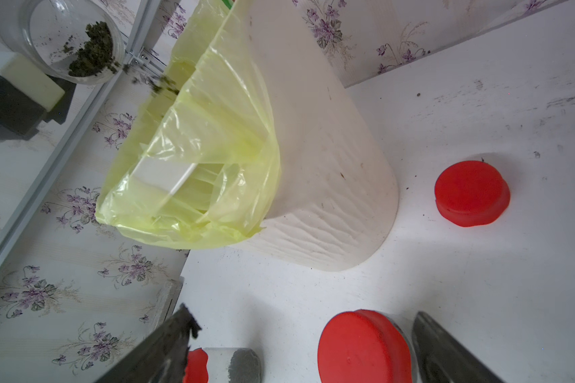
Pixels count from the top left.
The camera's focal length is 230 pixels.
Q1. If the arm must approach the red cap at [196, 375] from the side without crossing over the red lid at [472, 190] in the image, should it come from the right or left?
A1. left

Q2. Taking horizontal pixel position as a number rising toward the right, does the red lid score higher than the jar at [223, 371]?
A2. yes

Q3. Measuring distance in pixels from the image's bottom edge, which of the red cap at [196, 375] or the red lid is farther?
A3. the red lid

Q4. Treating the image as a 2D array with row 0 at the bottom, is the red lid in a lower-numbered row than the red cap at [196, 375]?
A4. no

